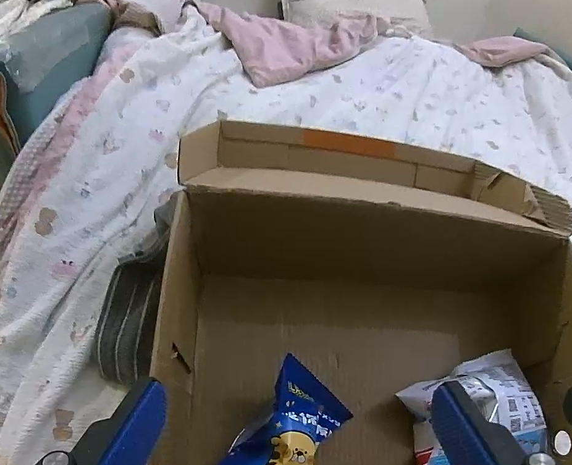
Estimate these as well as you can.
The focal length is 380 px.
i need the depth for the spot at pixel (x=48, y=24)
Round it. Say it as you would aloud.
sixteen inches
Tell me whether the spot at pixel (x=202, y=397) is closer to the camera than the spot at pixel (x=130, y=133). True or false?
true
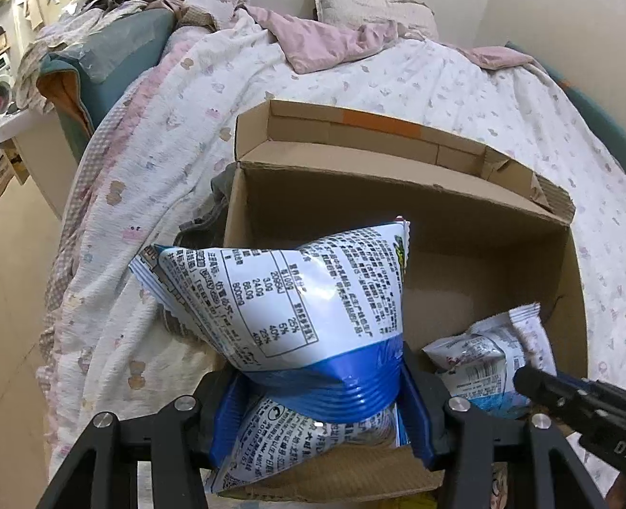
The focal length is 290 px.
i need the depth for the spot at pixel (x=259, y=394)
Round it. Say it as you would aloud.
four inches
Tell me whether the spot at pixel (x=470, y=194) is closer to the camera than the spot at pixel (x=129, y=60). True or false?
true
